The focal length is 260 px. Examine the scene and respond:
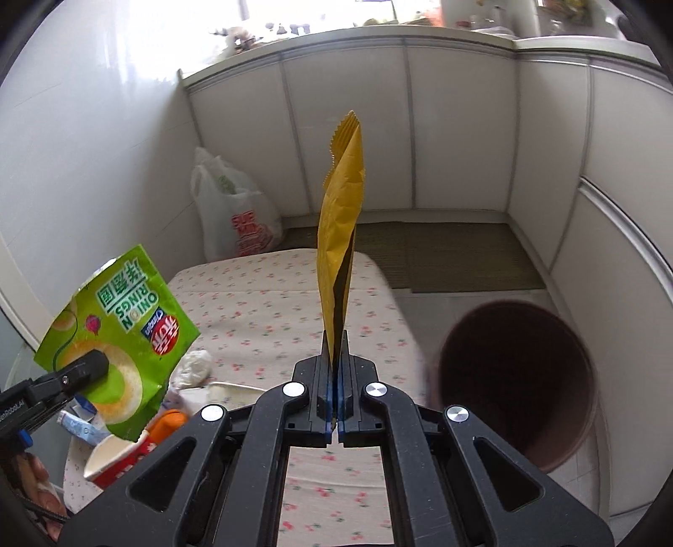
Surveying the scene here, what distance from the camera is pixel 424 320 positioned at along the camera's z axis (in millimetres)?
672

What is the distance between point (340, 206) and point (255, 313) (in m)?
0.373

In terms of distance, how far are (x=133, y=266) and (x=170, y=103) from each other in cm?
88.9

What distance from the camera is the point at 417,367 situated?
0.315 meters

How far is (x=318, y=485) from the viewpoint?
0.213 metres

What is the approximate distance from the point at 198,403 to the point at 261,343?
5.36 inches

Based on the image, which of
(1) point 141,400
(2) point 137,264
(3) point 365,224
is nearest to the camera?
(1) point 141,400

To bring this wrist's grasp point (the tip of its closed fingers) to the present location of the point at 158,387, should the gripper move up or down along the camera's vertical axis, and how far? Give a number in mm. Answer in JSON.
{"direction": "down", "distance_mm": 45}

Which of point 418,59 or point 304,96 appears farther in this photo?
point 304,96

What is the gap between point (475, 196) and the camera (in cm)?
86.5

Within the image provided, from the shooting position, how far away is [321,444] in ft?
0.217

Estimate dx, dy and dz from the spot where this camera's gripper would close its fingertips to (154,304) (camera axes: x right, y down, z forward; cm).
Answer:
(-14.3, -1.4, 3.6)

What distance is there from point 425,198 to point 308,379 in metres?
0.957

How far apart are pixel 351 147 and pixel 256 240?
2.873 feet

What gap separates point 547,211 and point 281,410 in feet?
2.809

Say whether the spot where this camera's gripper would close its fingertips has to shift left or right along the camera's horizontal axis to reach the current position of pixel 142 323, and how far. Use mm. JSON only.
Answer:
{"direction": "left", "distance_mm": 146}

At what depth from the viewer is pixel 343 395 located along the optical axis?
78 mm

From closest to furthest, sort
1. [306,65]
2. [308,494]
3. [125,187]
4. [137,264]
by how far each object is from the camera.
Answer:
1. [137,264]
2. [308,494]
3. [125,187]
4. [306,65]

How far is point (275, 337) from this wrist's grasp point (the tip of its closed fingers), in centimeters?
27.4

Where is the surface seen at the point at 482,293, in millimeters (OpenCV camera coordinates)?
(443, 56, 701)

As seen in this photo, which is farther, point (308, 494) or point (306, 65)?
point (306, 65)

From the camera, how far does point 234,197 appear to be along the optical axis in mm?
803

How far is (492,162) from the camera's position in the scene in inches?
29.74

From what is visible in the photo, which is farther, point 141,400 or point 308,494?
point 308,494

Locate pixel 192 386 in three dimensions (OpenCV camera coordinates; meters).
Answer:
(-0.208, 0.161, 0.309)

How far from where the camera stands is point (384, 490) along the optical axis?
20.0cm

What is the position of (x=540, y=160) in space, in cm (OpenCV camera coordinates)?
(62.9, -35.7, 55.5)
